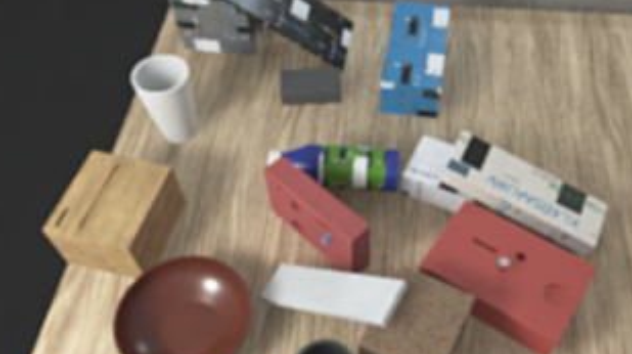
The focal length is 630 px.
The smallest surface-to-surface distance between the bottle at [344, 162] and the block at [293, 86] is 9.6 cm.
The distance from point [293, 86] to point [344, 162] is 16.2 cm.
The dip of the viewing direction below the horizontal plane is 52 deg.
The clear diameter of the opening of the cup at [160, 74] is 5.9 cm.
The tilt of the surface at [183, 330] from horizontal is 0 deg.
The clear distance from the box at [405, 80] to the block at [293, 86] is 5.1 cm.
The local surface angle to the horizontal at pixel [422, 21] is 0 deg.
